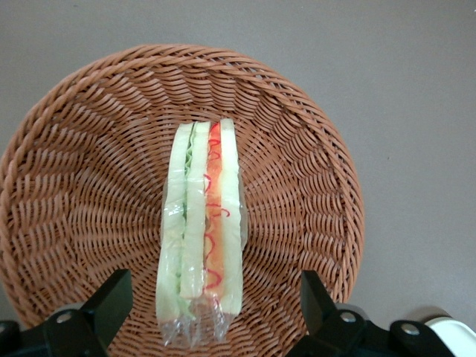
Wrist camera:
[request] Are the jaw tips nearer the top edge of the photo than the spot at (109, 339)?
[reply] Yes.
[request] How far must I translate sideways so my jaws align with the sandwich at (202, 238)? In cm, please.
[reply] The arm's lateral step to align the jaws with the sandwich at (202, 238) is 1.0 centimetres to the left.
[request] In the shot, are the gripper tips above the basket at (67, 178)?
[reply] No.
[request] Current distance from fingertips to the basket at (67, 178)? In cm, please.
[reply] The separation between the fingertips and the basket at (67, 178) measures 17.7 centimetres.
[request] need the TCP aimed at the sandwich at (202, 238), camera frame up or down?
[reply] In image space, the end effector points at the sandwich at (202, 238) after moving up.
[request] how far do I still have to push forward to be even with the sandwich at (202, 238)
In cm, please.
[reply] Along the tool axis, the sandwich at (202, 238) sits beyond the tool tip by 1.1 centimetres.
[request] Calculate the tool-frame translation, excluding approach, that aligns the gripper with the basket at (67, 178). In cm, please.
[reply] The in-plane displacement from the gripper axis to the basket at (67, 178) amounts to 14.0 centimetres to the left and 4.0 centimetres up.
